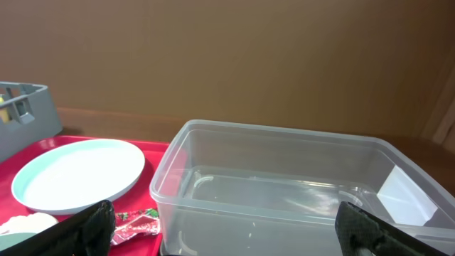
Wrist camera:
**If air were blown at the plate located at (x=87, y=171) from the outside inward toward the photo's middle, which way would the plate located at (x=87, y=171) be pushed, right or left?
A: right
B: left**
A

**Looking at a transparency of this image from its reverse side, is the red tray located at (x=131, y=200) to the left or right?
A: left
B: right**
B

